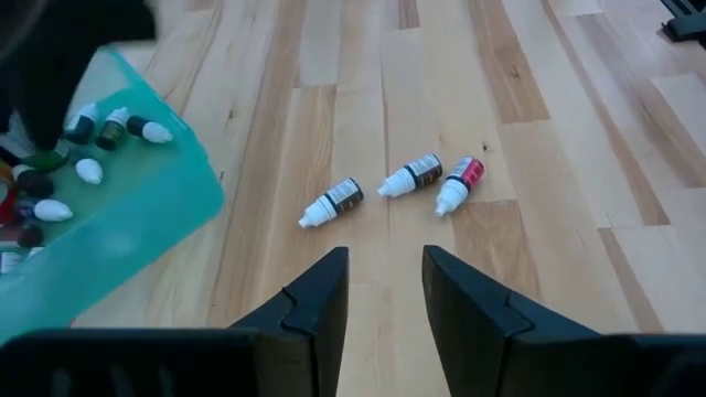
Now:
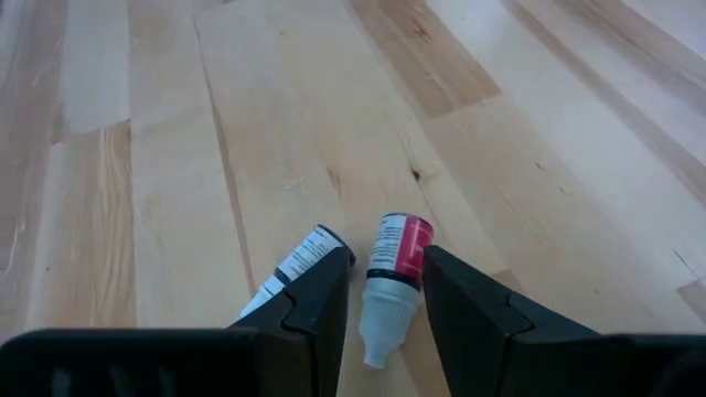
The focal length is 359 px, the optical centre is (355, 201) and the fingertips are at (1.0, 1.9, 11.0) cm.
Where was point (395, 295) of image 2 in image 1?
[459, 187]
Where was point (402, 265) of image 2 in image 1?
[464, 176]
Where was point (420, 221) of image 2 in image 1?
[479, 162]
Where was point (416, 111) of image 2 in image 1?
[496, 118]
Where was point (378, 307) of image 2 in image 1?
[449, 189]
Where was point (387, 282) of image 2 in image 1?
[456, 182]
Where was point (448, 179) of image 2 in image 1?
[500, 154]
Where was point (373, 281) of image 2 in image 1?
[450, 180]
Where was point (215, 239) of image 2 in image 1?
[373, 150]
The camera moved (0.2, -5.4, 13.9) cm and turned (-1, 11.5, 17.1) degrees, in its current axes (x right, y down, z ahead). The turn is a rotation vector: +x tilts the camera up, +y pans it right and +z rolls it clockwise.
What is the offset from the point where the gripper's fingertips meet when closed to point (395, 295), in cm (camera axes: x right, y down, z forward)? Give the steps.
Match in image 1: (459, 187)
Lens distortion: small
Without the rotation = (459, 187) rotated by (1, -11.5, -17.1) degrees = (376, 163)
Disparity in y = 163 - 295 = -132 px
Pixels from centre = 163 - 201 = -38 px
Depth = (focal length * move down - pixels from centre * move ahead) / disparity = (359 * (-5.4) - (-38) * 13.9) / (-132) = (-1938.6 - (-528.2)) / (-132) = -1410.4 / (-132) = 10.7 cm
Right of the camera = (x - centre x) * depth / focal length = (395 - 355) * 10.7 / 359 = 1.2 cm
Down from the camera = (y - centre y) * depth / focal length = (295 - 201) * 10.7 / 359 = 2.8 cm
Offset = (right, down, depth) - fingertips = (1.2, 2.8, 10.7) - (1.0, 1.9, 11.0) = (0.2, 0.9, -0.3) cm
Between the fingers? yes
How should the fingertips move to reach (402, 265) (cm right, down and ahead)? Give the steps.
Match in image 1: (464, 176)
Lens distortion: small
Without the rotation = (464, 176) rotated by (1, -11.5, -17.1) degrees = (378, 151)
Disparity in y = 151 - 265 = -114 px
Pixels from centre = 151 - 201 = -50 px
Depth = (focal length * move down - pixels from centre * move ahead) / disparity = (359 * (-5.4) - (-50) * 13.9) / (-114) = (-1938.6 - (-695)) / (-114) = -1243.6 / (-114) = 10.9 cm
Right of the camera = (x - centre x) * depth / focal length = (402 - 355) * 10.9 / 359 = 1.4 cm
Down from the camera = (y - centre y) * depth / focal length = (265 - 201) * 10.9 / 359 = 1.9 cm
Offset = (right, down, depth) - fingertips = (1.4, 1.9, 10.9) - (1.0, 1.9, 11.0) = (0.4, 0.0, -0.1) cm
Between the fingers? yes
